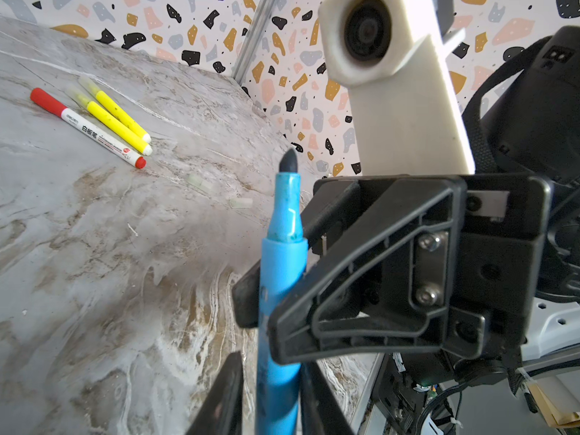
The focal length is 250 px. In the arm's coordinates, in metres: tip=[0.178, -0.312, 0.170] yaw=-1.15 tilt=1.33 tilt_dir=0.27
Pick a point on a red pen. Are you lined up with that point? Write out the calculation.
Red pen: pixel (100, 137)
Going straight down, the gripper lands at: (271, 370)
Offset right in the picture ~ -0.167 m
Offset up in the picture ~ 0.272 m
Picture right, in the arm's axes = (cos(yaw), sin(yaw)) = (cos(-1.15), sin(-1.15)) = (0.408, -0.913)
Picture up, in the arm's axes = (-sin(yaw), cos(yaw)) = (0.913, 0.408)
Move = offset right * picture right + offset up * picture up = -0.167 * (0.408, -0.913) + 0.272 * (0.913, 0.408) = (0.180, 0.263) m
Goal = tip + move = (0.178, -0.312) + (0.180, 0.263) = (0.358, -0.049) m
Distance to move = sqrt(0.180**2 + 0.263**2) = 0.319 m
Lined up (within 0.02 m)? 0.319 >= 0.02, so no
